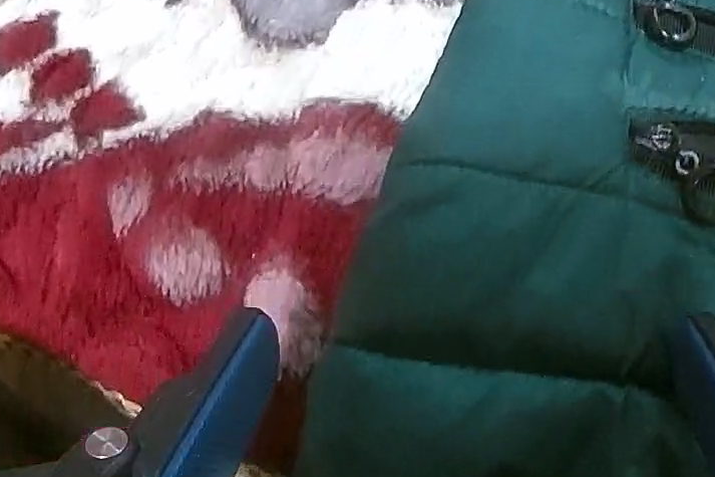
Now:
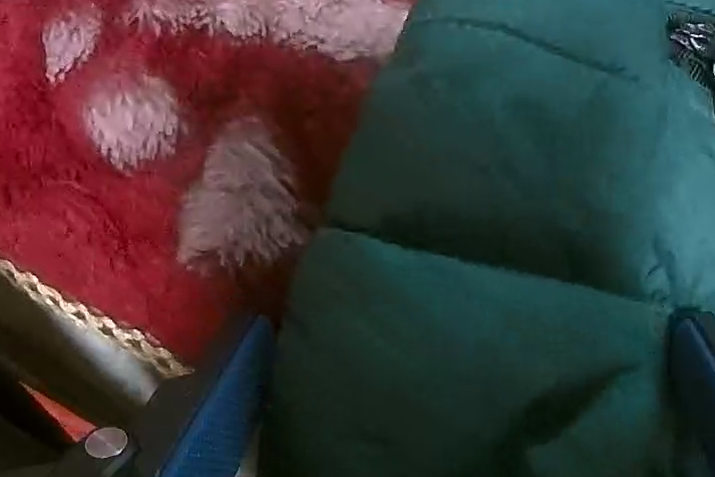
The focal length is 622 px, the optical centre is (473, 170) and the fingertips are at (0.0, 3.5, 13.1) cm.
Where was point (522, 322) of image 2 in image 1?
[504, 415]
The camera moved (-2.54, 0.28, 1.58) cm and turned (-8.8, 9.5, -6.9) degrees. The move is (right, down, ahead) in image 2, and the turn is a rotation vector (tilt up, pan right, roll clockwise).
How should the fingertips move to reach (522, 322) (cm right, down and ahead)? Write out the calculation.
Match in image 1: (504, 415)
Lens distortion: small
Without the rotation = (504, 415) rotated by (8.8, -9.5, 6.9) degrees = (378, 308)
Disparity in x = 378 − 522 = -144 px
Pixels from centre = 378 − 473 = -95 px
Depth = (focal length × move right − pixels from centre × move ahead) / disparity = (622 × (-2.54) − (-95) × 1.58) / (-144) = (-1579.88 − (-150.1)) / (-144) = -1429.78 / (-144) = 9.9 cm
Right of the camera = (x − centre x) × depth / focal length = (522 − 473) × 9.9 / 622 = 0.8 cm
Down from the camera = (y − centre y) × depth / focal length = (322 − 170) × 9.9 / 622 = 2.4 cm
Offset = (right, down, depth) − fingertips = (0.8, 2.4, 9.9) − (0.0, 3.5, 13.1) = (0.8, -1.1, -3.2) cm
Is that point where the fingertips would close? maybe
